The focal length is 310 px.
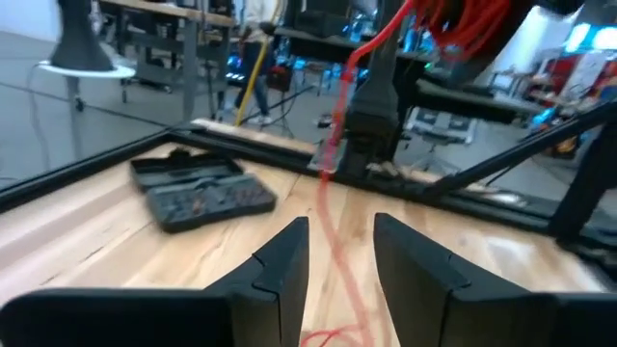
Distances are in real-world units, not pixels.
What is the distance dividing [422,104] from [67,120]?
9.603 ft

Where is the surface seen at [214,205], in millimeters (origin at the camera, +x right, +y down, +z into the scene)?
(-124, 38, 402)

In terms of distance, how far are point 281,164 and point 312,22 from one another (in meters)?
0.489

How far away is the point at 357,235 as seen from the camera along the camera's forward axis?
43.2 centimetres

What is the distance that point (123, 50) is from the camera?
3.236 m

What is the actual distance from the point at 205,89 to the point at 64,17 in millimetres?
1533

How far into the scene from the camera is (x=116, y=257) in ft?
1.035

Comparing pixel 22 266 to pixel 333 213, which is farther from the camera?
pixel 333 213

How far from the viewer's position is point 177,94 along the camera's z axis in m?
3.891

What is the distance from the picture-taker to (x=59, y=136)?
230.0 cm

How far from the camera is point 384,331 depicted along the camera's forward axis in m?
0.292

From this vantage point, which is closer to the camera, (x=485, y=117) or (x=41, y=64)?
(x=485, y=117)

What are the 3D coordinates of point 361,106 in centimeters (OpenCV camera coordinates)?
(8.1, -11.4, 50.8)

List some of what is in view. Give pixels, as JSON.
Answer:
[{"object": "hanging wire", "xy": [322, 203]}]

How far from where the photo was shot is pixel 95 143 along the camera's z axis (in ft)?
7.487

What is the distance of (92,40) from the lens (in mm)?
1536

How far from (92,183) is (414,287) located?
48.7cm

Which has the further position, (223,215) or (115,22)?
(115,22)
